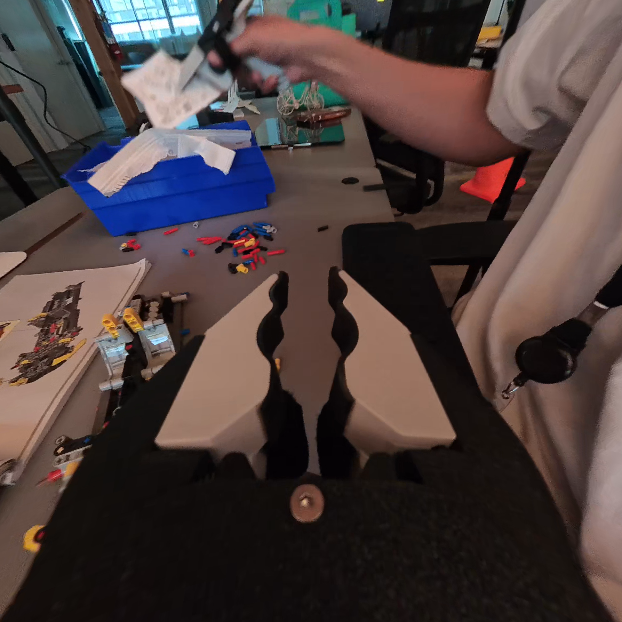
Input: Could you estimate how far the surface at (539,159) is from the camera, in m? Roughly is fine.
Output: Around 2.34 metres.
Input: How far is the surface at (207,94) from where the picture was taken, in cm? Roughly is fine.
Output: Close to 42 centimetres.
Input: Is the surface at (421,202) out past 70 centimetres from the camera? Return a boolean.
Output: true
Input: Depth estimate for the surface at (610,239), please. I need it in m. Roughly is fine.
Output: It's roughly 0.17 metres from the lens.
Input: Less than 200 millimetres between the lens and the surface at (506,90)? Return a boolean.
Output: false
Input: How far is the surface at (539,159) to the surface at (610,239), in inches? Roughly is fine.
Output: Just about 119 inches.
